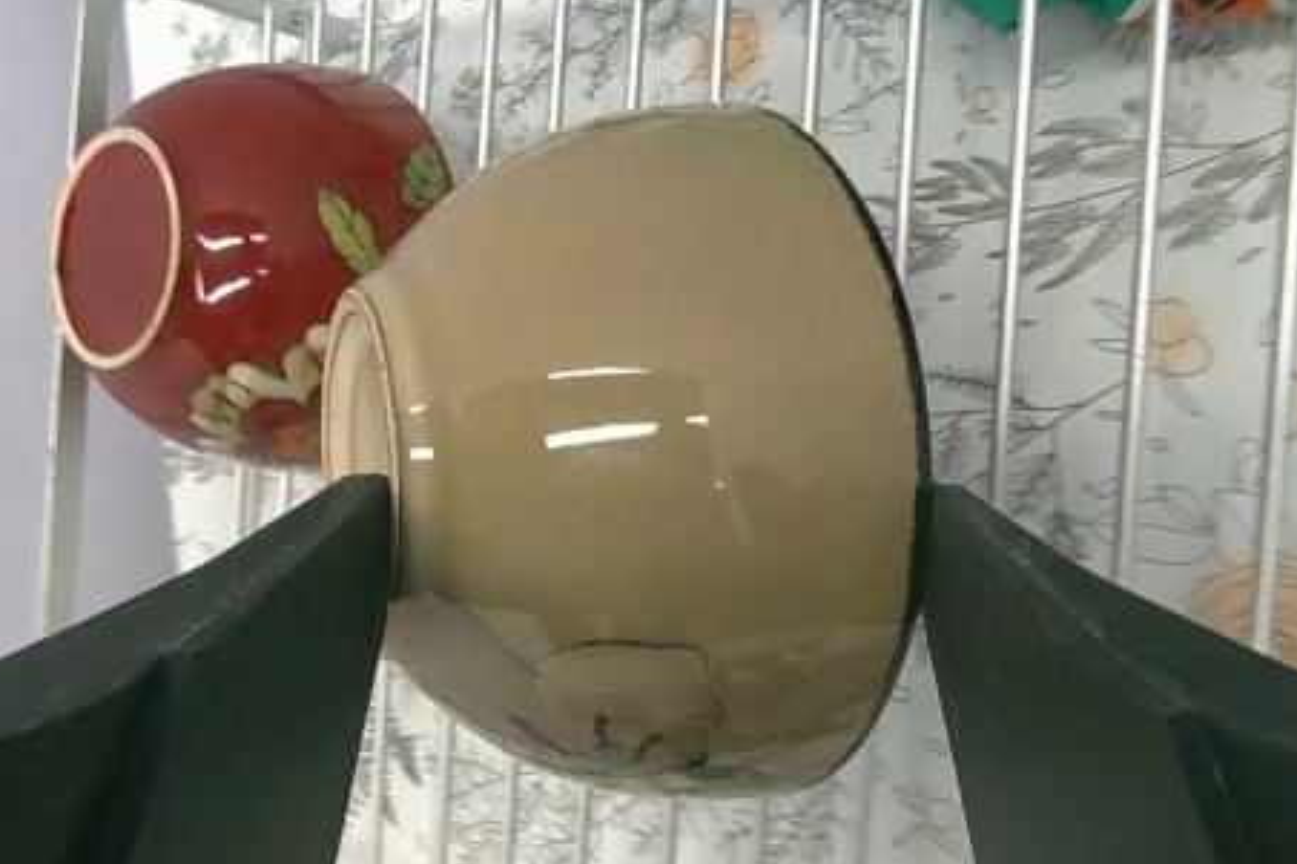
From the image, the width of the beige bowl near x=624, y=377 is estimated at 84mm.
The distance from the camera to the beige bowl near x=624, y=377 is 136mm.
